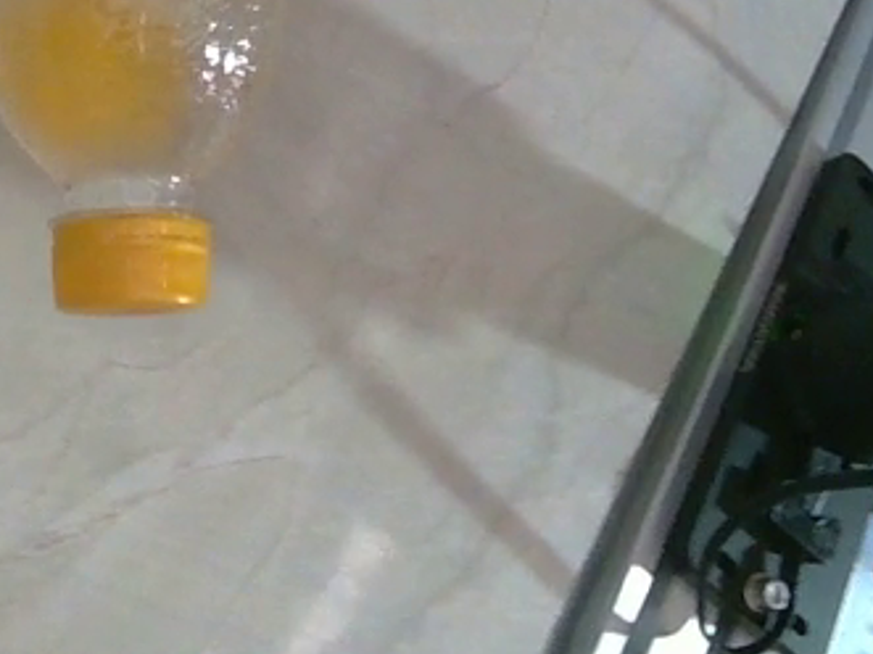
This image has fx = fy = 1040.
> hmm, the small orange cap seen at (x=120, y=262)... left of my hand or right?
left
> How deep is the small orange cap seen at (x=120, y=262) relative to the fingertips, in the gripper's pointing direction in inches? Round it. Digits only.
4
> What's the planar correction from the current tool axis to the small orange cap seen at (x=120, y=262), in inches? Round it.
left by 2; down by 1
